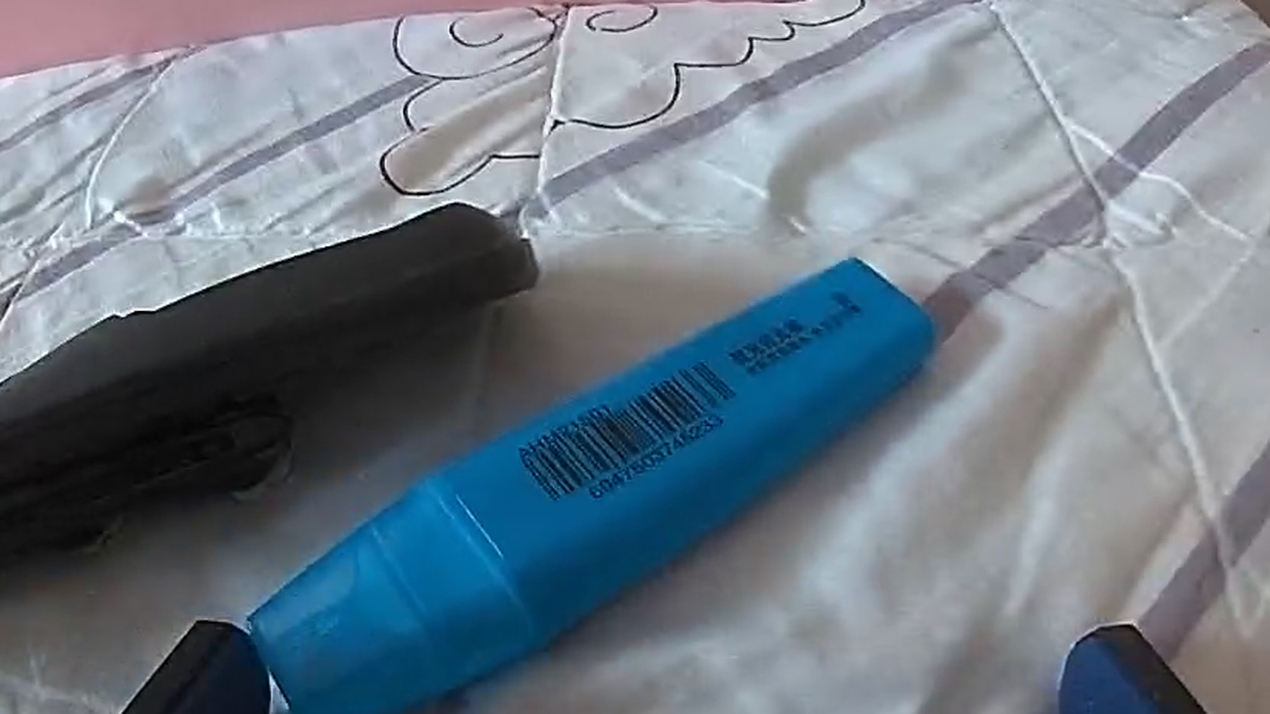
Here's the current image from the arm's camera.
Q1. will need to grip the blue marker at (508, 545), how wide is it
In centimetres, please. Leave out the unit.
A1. 2.4

